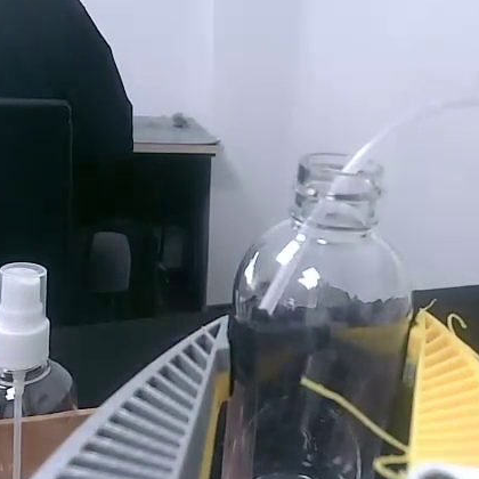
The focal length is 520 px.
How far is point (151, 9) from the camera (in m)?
1.735
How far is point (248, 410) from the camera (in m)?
0.122
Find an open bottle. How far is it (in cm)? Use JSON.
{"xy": [316, 309], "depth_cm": 11.0}
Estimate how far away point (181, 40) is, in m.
1.780
